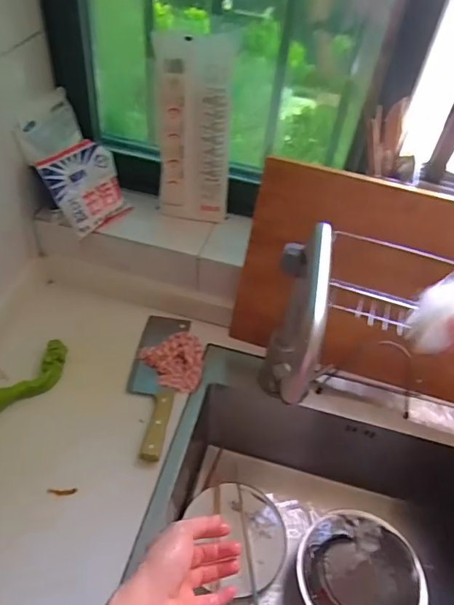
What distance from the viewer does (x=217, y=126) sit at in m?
0.756

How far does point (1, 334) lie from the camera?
79.6 cm

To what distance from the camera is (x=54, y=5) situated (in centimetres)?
73.7

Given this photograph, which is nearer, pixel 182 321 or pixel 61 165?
pixel 61 165

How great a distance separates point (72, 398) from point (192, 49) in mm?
562

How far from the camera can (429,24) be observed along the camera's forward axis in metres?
0.596

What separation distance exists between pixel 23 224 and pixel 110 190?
159mm

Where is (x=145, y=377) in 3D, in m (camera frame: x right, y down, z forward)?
(-0.133, 0.122, 0.780)

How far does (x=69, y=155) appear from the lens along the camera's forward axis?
77.4 centimetres

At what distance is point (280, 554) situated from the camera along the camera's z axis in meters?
0.797

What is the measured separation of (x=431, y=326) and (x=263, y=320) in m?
0.322

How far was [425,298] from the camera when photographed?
0.467 meters

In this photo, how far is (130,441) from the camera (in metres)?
0.828

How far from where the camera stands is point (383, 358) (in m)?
0.734

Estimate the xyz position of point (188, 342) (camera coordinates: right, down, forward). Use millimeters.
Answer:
(-66, 68, 813)

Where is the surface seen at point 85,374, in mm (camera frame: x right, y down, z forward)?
(-238, 122, 803)

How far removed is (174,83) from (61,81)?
217 millimetres

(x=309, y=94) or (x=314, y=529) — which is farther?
(x=309, y=94)

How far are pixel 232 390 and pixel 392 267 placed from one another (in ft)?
1.443

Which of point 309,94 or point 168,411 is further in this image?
point 309,94

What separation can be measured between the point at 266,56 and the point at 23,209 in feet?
1.634
